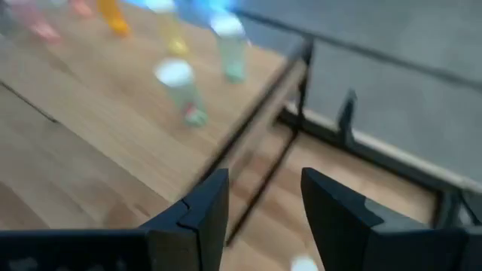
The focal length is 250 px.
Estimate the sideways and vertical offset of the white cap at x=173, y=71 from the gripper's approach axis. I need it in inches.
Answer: Left 2.7 in, up 1.4 in.
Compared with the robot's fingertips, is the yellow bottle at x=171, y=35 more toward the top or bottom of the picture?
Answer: Top.
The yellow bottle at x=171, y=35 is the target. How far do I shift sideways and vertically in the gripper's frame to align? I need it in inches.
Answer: Left 3.7 in, up 2.6 in.
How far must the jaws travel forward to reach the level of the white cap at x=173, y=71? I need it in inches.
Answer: About 4.1 in.
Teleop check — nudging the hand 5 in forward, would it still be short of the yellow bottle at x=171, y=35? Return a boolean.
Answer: True
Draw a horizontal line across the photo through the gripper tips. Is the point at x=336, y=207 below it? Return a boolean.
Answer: True.
